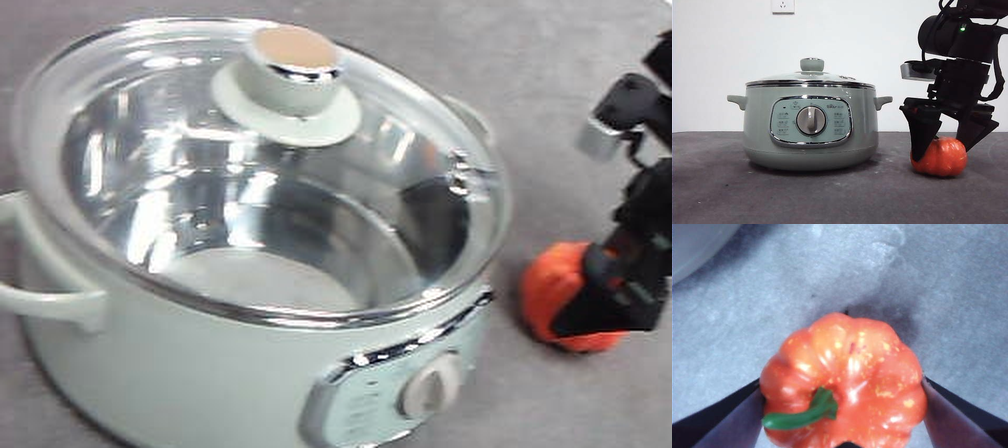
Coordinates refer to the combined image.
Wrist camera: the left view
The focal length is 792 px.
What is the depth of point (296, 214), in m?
0.520
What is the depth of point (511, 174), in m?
0.707
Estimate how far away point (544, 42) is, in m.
0.913
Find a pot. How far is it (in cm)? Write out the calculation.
Pixel: (191, 387)
Edges: (10, 136), (475, 357)
Span in the image = sqrt((475 - 10)^2 + (357 - 136)^2) = 515 px
Real span ≈ 24.4 cm
Distance = focal length * real span / span in the image = 792 * 24.4 / 515 = 37.5 cm
